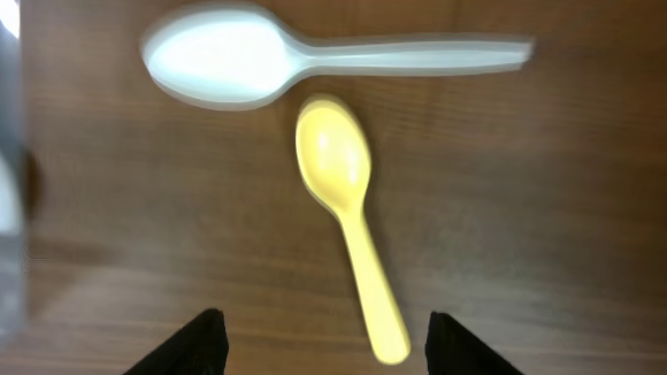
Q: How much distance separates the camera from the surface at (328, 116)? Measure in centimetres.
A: 17.0 centimetres.
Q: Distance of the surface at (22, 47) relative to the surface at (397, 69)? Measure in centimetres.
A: 17.0 centimetres.
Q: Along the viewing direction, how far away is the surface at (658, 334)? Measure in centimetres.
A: 23.5 centimetres.
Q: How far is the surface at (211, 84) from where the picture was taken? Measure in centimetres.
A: 16.2 centimetres.
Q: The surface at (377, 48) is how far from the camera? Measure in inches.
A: 6.8 inches.
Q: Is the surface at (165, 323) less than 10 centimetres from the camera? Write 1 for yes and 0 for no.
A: 0
